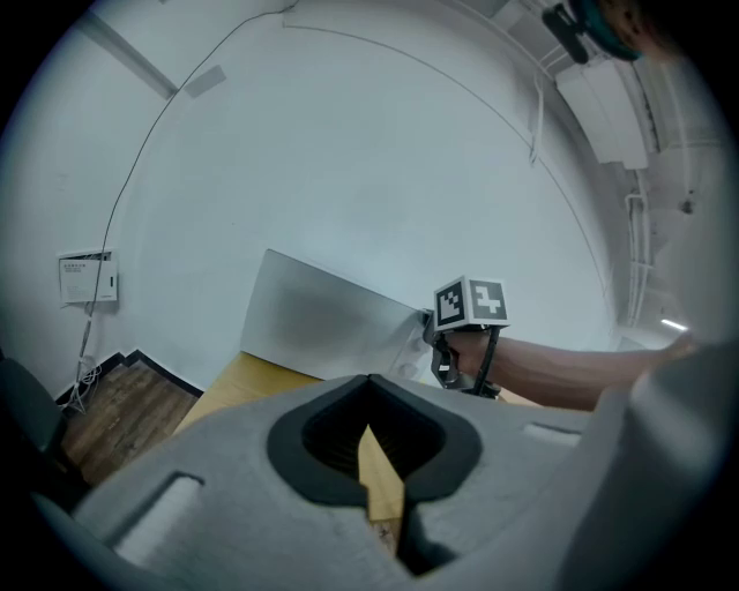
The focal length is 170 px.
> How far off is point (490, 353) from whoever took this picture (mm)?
180mm
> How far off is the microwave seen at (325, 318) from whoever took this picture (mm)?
358mm
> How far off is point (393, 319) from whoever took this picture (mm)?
385mm
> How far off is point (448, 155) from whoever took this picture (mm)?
612mm
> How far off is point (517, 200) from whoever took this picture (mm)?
708mm
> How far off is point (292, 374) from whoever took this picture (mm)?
355mm
